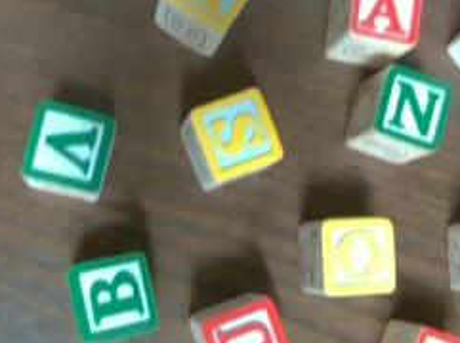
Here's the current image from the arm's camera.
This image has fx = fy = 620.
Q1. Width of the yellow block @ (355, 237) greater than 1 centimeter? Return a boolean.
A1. True

